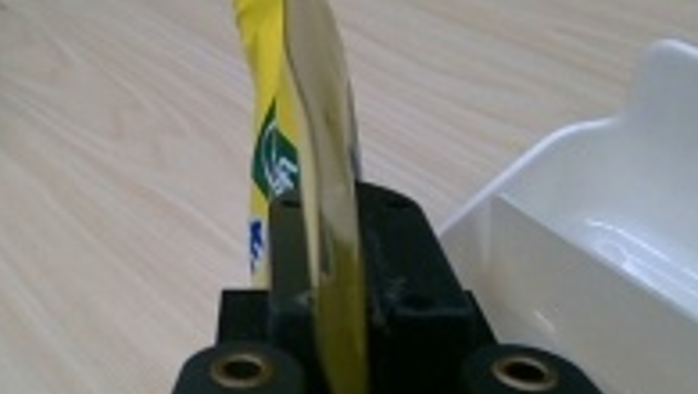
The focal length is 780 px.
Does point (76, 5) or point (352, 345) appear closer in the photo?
point (352, 345)

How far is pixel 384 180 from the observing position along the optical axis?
355 millimetres

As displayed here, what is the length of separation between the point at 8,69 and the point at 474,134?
296 mm

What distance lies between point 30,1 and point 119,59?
0.12 meters

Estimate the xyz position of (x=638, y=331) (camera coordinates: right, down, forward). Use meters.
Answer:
(0.086, 0.040, 0.245)

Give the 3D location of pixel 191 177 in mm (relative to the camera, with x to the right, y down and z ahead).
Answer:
(-79, -10, 379)

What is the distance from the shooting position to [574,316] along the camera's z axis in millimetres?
268

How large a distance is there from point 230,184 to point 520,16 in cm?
17.3

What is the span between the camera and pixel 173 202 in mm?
371

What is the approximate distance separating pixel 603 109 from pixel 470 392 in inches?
12.26

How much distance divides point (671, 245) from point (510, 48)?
14.0 cm

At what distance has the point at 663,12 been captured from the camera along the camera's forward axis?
393 millimetres

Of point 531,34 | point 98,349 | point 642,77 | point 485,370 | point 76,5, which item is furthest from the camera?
point 76,5

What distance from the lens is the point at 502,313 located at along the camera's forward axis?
0.957 ft

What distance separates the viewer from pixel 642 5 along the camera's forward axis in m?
0.40

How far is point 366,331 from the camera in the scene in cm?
8.3

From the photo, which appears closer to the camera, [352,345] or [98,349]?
[352,345]

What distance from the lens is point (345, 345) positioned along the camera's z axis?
3.14 inches

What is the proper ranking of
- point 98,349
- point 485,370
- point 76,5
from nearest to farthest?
1. point 485,370
2. point 98,349
3. point 76,5

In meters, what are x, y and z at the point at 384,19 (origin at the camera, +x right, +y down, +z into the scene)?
(0.018, -0.097, 0.429)

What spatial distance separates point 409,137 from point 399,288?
0.29 meters

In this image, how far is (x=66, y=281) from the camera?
1.151ft

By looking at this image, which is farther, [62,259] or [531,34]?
[531,34]
